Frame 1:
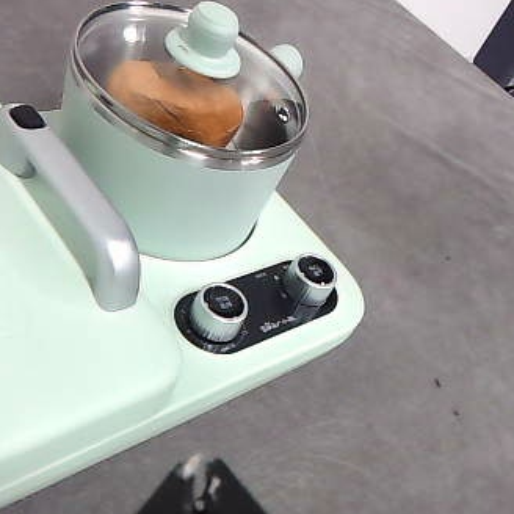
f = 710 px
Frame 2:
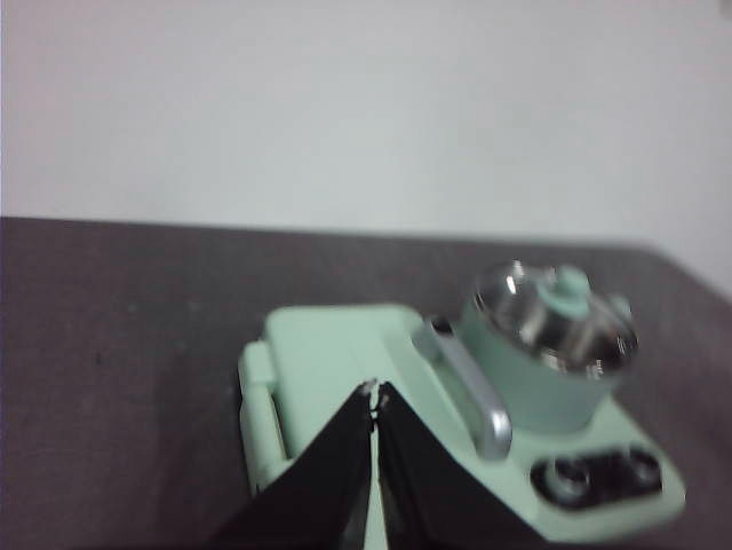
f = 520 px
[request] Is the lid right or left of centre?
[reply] right
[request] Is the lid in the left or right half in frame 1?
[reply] left
